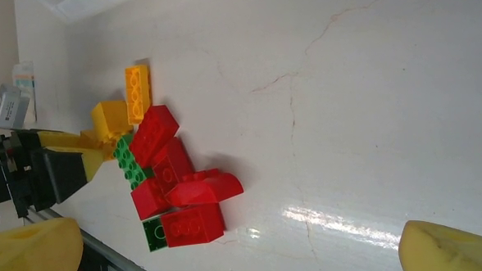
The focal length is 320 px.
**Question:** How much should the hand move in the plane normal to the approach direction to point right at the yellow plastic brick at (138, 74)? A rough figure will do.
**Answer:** It's 11cm left and 4cm down.

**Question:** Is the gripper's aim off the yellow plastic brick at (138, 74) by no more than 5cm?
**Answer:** no

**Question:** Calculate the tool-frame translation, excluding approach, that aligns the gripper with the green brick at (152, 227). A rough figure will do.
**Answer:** It's 9cm left and 17cm down.

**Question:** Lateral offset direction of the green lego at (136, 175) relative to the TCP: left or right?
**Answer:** Left.

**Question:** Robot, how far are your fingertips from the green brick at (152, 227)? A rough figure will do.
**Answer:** The green brick at (152, 227) is 26cm away.

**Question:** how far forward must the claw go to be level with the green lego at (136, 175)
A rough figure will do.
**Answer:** Roughly 21cm.

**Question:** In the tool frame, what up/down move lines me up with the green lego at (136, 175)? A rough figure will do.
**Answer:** Go 14cm down.

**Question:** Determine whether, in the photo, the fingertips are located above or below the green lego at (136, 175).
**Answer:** In the photo, the fingertips are below the green lego at (136, 175).

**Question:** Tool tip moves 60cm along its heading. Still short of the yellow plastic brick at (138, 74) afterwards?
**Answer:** no

